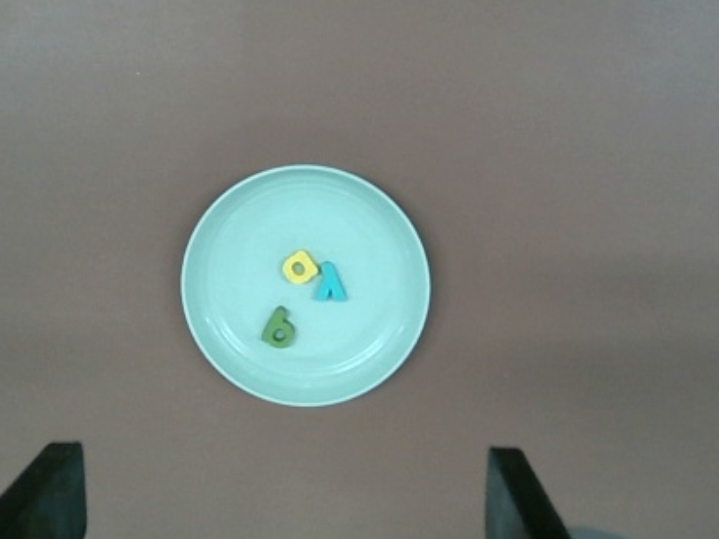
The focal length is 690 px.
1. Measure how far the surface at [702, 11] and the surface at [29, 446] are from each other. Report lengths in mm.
~668 millimeters
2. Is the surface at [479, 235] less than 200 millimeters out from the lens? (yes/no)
no
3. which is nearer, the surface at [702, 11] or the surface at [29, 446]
the surface at [702, 11]
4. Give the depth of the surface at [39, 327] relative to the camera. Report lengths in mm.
~581 millimeters
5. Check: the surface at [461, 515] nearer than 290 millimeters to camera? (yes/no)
no
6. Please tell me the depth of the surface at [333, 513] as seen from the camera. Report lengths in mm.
~621 millimeters
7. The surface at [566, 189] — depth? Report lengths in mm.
~553 millimeters
